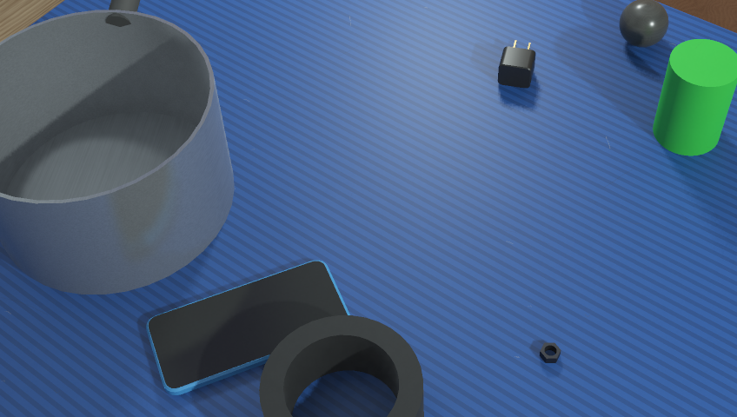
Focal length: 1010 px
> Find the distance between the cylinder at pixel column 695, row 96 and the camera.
78.1cm
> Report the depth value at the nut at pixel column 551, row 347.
72.1cm
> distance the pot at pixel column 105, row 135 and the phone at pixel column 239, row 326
24.2cm
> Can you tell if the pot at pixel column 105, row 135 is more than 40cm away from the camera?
yes
